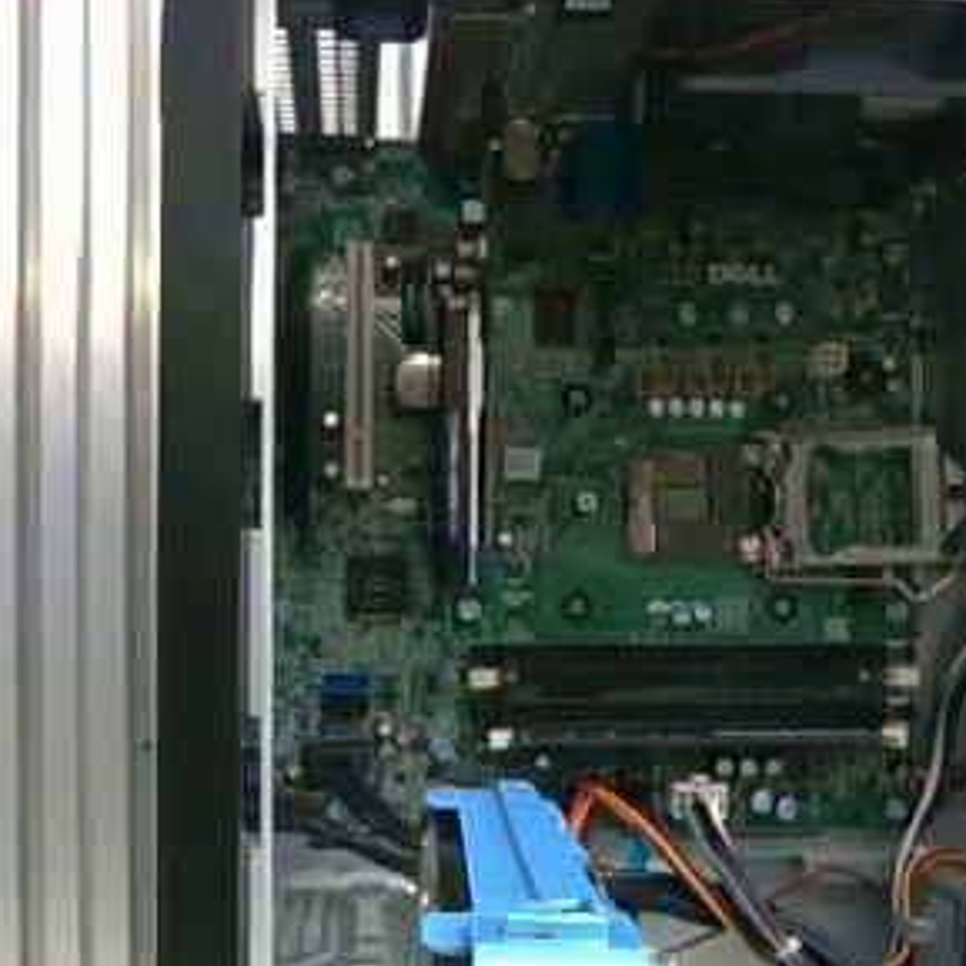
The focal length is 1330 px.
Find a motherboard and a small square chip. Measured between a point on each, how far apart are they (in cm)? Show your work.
Motherboard: at (613, 496), depth ~ 47.6 cm
Small square chip: at (376, 579), depth ~ 46.8 cm
Gap across the image ~ 9.0 cm
Depth gap = 47.6 - 46.8 = 0.8 cm
Total distance = sqrt(gap across the image**2 + depth gap**2) = sqrt(9.0**2 + 0.8**2) = 9.0 cm
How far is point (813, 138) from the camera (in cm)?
37.6
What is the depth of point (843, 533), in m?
0.478
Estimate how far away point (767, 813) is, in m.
0.475
